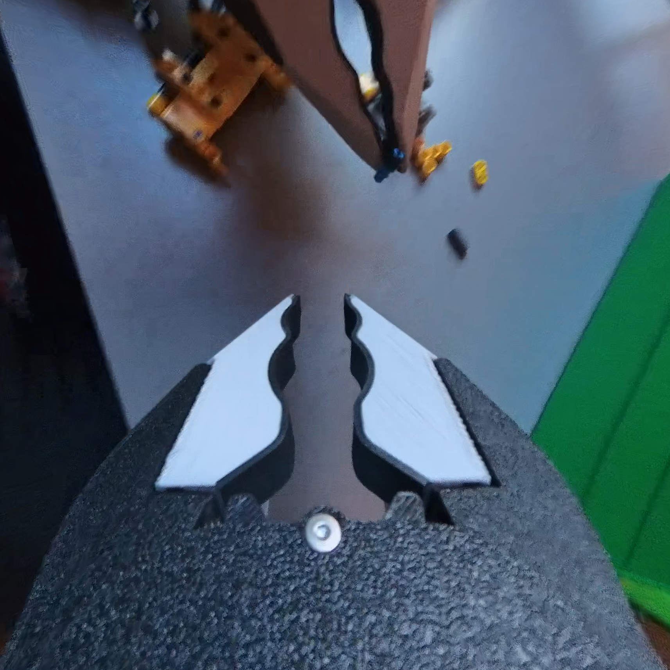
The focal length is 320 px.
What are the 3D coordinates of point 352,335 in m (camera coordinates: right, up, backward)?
(0.006, 0.000, -0.129)

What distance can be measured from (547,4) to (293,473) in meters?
0.37

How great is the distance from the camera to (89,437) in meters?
0.22

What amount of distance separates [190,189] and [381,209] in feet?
0.38

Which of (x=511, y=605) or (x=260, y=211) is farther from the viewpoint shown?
(x=260, y=211)

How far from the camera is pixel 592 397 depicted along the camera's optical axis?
186 mm

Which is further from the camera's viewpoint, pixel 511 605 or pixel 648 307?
pixel 648 307

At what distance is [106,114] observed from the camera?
0.17m

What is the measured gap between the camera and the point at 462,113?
0.704 feet

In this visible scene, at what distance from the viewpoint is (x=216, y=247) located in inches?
6.98

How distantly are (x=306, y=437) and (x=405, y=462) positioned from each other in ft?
0.40

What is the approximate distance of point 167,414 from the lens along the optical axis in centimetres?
7.7

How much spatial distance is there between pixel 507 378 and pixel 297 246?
159 mm

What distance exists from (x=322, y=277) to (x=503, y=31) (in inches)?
8.81

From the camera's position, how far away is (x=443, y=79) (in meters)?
0.21

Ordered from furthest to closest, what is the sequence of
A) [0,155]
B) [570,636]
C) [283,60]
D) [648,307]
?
[0,155] > [648,307] > [283,60] > [570,636]

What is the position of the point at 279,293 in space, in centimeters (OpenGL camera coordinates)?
(-3.4, 2.4, -18.3)

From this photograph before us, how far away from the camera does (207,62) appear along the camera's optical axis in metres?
0.16

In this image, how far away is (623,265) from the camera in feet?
0.75

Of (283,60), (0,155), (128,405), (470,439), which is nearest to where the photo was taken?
(470,439)

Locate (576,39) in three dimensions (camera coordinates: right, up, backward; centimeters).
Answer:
(17.8, 21.9, -23.7)

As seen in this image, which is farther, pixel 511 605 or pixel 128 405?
pixel 128 405

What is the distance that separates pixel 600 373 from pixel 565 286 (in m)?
0.06
